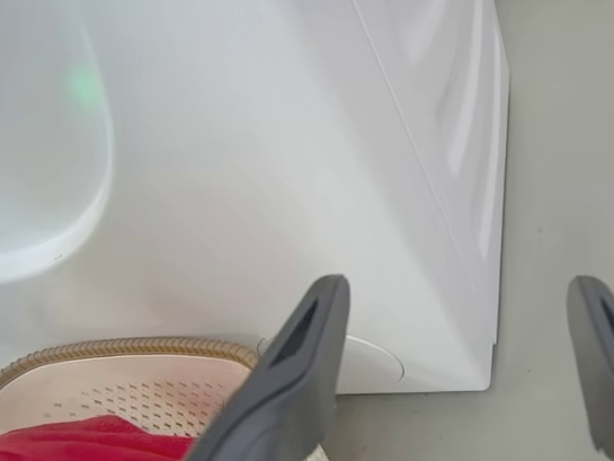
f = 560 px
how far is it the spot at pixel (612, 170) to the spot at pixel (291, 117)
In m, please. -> 0.417 m
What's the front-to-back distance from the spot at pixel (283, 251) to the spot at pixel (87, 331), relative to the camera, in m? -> 0.142 m
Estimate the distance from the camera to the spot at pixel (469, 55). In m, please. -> 0.454 m
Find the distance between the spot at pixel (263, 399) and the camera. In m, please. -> 0.080 m
